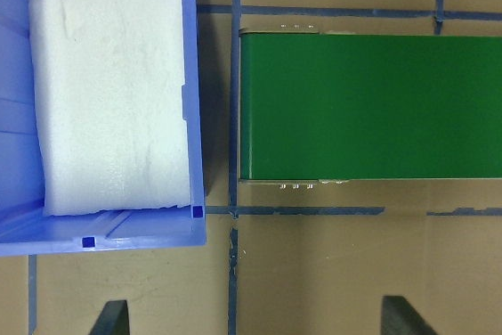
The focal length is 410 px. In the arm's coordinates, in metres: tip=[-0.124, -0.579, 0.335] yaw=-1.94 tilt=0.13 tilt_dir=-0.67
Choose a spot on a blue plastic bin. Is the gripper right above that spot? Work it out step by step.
Blue plastic bin: at (6, 184)
Where the gripper would land: (221, 212)
Offset right in the picture ≈ -0.209 m
Offset up in the picture ≈ 0.041 m
Picture right, in the arm's axes = (cos(yaw), sin(yaw)) = (cos(-1.94), sin(-1.94)) = (-0.361, -0.933)
Picture up, in the arm's axes = (-sin(yaw), cos(yaw)) = (0.933, -0.361)
Move = offset right · picture right + offset up · picture up = -0.209 · (-0.361, -0.933) + 0.041 · (0.933, -0.361) = (0.114, 0.180) m
New position = tip + move = (-0.124, -0.579) + (0.114, 0.180) = (-0.010, -0.399) m
Distance to move = √(0.114² + 0.180²) = 0.213 m
Lined up (within 0.02 m)? 0.213 ≥ 0.02, so no
